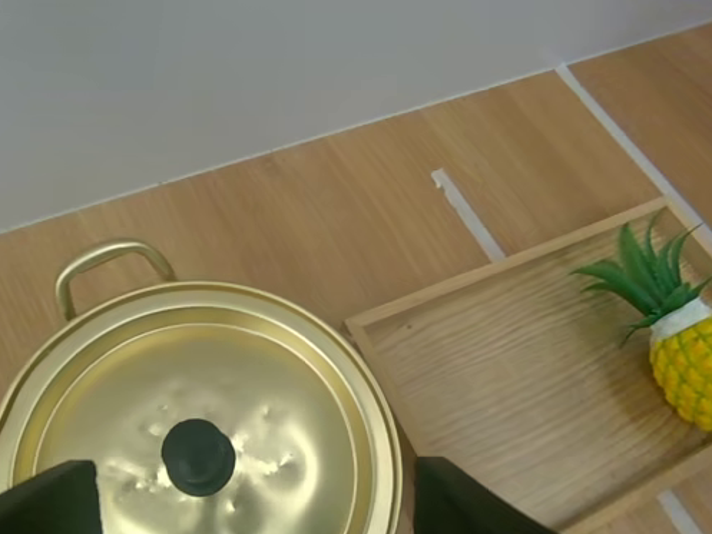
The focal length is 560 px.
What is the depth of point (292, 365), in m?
0.256
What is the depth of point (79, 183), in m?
0.340
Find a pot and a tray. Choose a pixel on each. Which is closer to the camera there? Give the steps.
Pot: at (234, 427), depth ≈ 23.4 cm
Tray: at (503, 370), depth ≈ 33.4 cm
Depths: 23.4 < 33.4
Closer: pot
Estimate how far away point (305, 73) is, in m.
0.344
